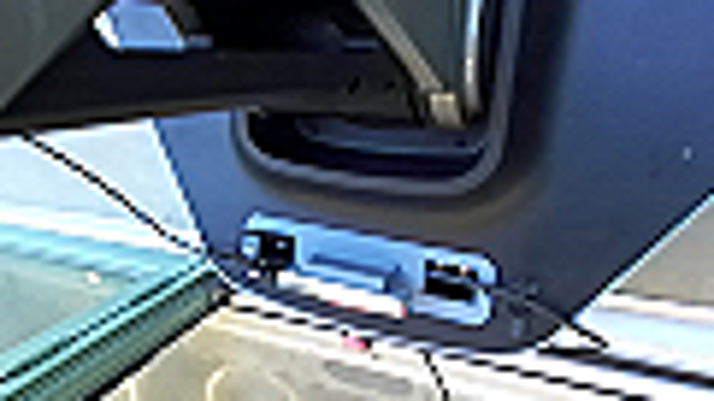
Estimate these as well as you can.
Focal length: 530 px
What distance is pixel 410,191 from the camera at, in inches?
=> Approximately 15.9 in.
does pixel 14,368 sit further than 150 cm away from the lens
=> No.
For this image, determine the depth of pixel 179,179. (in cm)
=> Approximately 51.9 cm.
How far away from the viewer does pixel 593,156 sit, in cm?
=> Approximately 36.1 cm.
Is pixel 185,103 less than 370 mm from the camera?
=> Yes.
